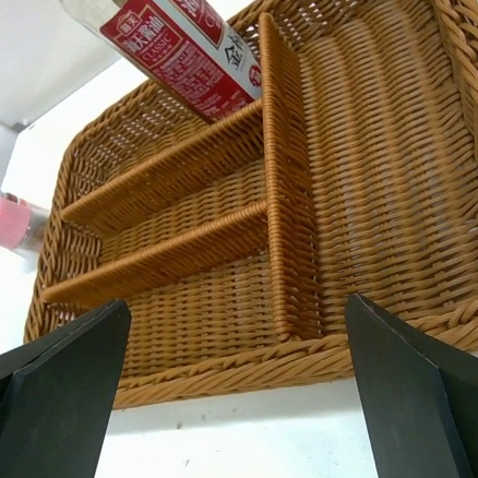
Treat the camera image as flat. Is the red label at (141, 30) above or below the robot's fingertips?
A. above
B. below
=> A.
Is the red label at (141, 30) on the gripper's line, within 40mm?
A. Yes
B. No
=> B.
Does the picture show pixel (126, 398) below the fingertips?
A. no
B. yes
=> B.
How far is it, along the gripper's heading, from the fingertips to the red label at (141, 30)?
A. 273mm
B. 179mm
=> B.
